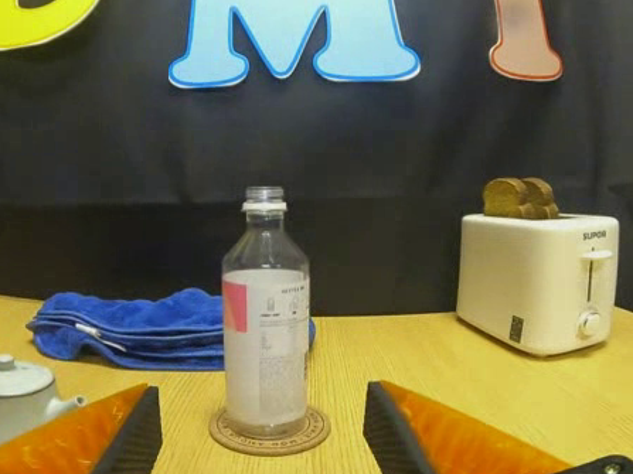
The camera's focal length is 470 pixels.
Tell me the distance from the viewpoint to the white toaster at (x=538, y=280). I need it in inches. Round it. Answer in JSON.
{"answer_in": 16}
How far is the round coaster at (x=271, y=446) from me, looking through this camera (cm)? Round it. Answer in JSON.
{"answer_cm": 28}
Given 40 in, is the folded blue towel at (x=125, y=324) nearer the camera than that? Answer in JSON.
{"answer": true}
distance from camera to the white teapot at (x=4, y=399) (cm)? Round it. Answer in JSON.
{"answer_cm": 19}
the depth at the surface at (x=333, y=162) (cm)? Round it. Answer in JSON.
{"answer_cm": 60}
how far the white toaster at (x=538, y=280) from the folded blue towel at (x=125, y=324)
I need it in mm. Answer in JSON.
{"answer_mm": 438}
